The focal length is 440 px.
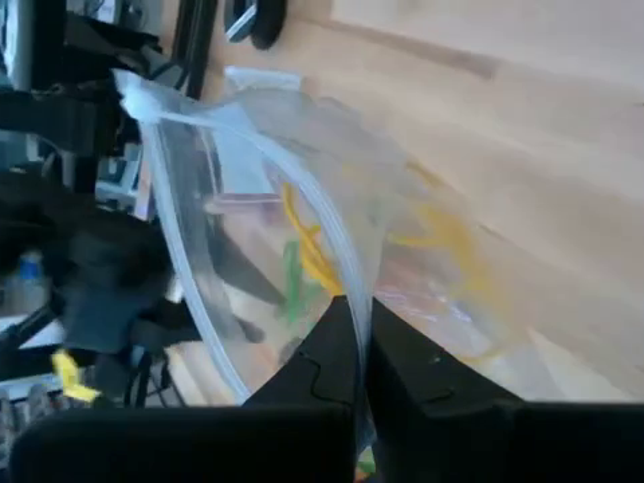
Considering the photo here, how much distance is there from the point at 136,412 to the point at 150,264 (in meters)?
0.257

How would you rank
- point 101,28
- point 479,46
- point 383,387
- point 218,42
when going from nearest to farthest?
point 383,387, point 479,46, point 218,42, point 101,28

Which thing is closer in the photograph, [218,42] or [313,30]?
[313,30]

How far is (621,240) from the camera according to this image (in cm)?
21.3

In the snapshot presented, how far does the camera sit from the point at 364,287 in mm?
93

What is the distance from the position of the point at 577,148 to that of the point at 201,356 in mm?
512

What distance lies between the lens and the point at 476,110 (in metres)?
0.270

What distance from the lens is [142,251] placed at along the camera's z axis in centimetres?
27.2

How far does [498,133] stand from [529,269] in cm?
8.2

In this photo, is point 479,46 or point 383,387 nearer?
point 383,387

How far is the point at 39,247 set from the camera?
246 millimetres

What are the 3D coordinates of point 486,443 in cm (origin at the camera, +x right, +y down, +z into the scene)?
(1.6, 2.0, 4.3)

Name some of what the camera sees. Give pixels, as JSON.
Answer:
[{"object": "clear zip bag", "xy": [294, 213]}]

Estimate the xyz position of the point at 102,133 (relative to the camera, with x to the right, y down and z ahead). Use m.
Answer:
(-0.260, -0.128, 0.510)

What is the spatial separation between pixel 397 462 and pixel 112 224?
257 mm

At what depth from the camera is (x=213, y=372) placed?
56.2cm

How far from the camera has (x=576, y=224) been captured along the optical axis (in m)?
0.229

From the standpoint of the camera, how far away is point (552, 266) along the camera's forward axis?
0.239 meters
